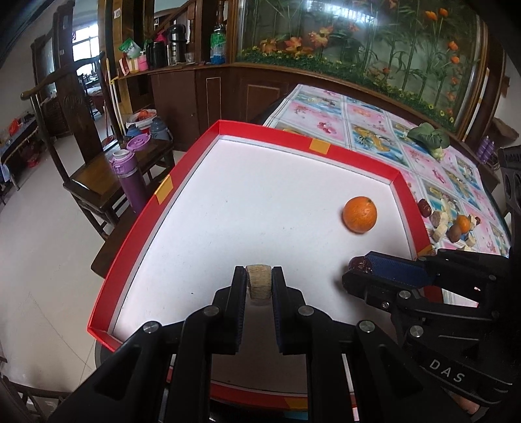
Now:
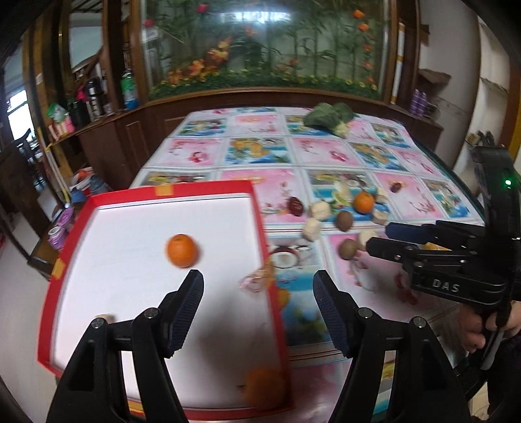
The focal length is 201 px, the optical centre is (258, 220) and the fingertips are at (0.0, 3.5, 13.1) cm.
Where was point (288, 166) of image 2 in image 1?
[408, 169]
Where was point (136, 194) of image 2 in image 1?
[283, 138]
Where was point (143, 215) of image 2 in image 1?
[287, 163]
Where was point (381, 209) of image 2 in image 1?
[472, 234]
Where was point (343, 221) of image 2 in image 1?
[455, 234]
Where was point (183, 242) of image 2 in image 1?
[371, 207]
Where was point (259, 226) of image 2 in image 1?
[417, 217]
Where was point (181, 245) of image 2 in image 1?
[369, 209]
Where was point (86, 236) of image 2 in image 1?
[201, 162]
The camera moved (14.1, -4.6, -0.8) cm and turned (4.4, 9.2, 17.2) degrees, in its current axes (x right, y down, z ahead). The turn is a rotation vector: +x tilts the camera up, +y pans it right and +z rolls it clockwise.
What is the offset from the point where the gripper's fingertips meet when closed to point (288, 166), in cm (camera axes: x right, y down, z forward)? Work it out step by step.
Same point in image 1: (408, 169)
Lens distortion: too large to triangulate
Estimated depth: about 34.7 cm
Right of the camera: about 5.3 cm
Down from the camera: about -9.5 cm
From the fingertips = (right, down, depth) - fingertips = (5.3, -9.5, 34.7) - (0.0, 3.5, 13.1) = (5.3, -13.0, 21.6) cm
If I closed now, would that point be between the fingertips? no
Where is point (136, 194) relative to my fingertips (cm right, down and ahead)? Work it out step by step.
Same point in image 1: (283, 138)
Lens distortion: too large to triangulate
Estimated depth: about 25.2 cm
Right of the camera: about -17.6 cm
Down from the camera: about -3.8 cm
From the fingertips = (right, down, depth) - fingertips = (-17.6, -3.8, 25.2) - (0.0, 3.5, 13.1) = (-17.6, -7.3, 12.1) cm
If I closed now, would that point be between the fingertips? no
